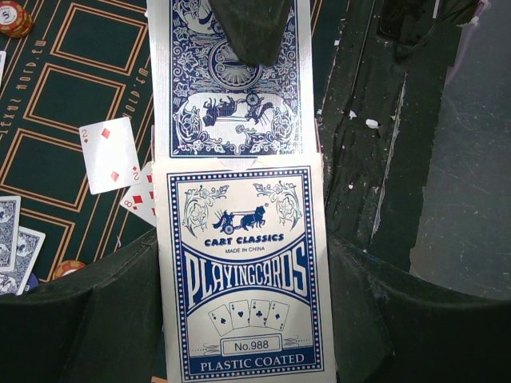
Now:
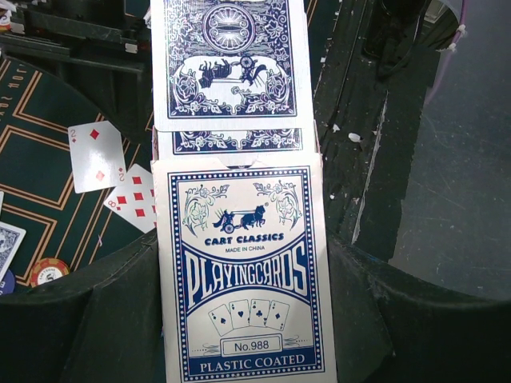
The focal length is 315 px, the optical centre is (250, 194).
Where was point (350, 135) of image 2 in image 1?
[367, 121]
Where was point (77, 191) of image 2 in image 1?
[92, 192]
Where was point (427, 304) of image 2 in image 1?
on the gripper
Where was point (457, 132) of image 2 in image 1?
[480, 113]
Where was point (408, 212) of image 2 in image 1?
[429, 199]
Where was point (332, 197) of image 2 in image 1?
[350, 186]
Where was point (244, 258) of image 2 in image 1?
moved
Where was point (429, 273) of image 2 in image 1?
[452, 261]
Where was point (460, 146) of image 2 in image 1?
[483, 128]
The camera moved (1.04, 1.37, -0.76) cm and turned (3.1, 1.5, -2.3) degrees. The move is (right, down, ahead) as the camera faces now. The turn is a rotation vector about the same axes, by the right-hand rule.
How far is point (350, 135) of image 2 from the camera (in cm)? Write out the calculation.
Same point in image 1: (367, 121)
Lens distortion: small
Corrected for the turn = (367, 121) rotated by (-3.1, -1.5, 2.3) degrees = (359, 144)
Disparity in x = 359 - 350 = 9 px, too small to triangulate
Estimated depth ≈ 43.2 cm
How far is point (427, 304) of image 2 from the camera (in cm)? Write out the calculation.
Same point in image 1: it moves with the camera, so can't triangulate
Estimated depth ≈ 3.3 cm
